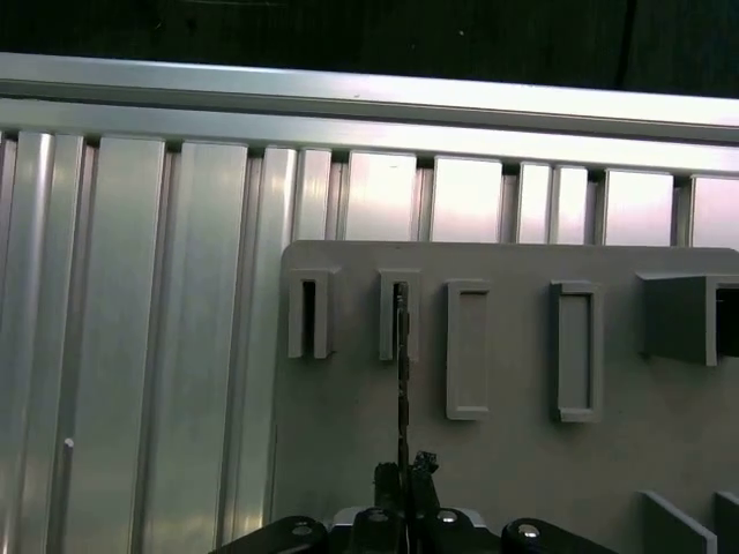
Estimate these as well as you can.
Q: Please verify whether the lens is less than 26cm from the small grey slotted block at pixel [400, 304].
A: Yes.
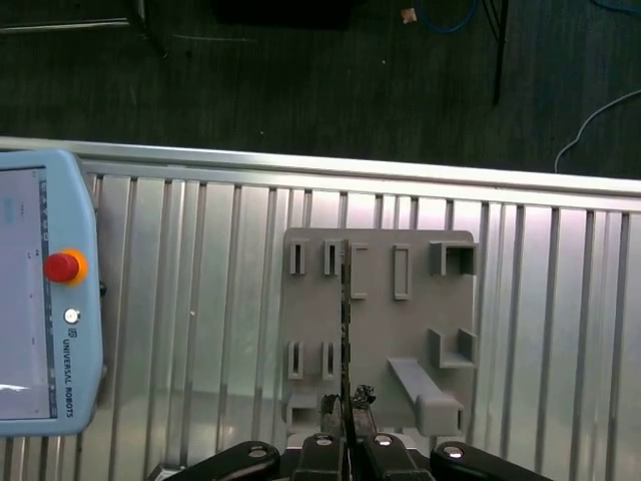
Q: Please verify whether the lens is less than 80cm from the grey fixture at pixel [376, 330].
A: Yes.
